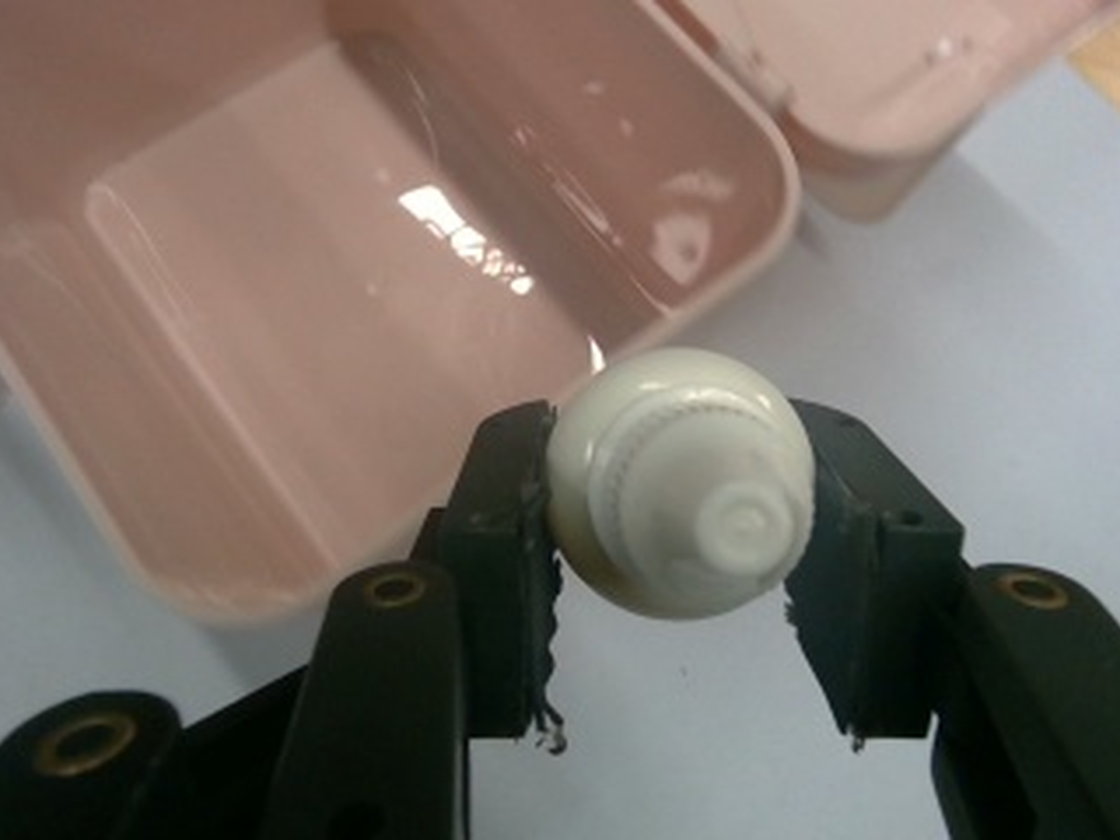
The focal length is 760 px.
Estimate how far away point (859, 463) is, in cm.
8.6
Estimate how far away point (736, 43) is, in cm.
17.2
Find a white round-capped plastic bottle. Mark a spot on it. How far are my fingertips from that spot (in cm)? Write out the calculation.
Where the fingertips would meet: at (660, 463), depth ≈ 11.2 cm
White round-capped plastic bottle: at (680, 453), depth ≈ 7.9 cm
Forward = object depth - fingertip depth = 7.9 - 11.2 = -3.3 cm
Right of the fingertips ≈ -0.1 cm
Down from the fingertips ≈ -0.3 cm
Distance = √(forward² + right² + down²) = √((-3.3)² + (-0.1)² + (-0.3)²) = 3.3 cm
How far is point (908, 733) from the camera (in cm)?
7.7
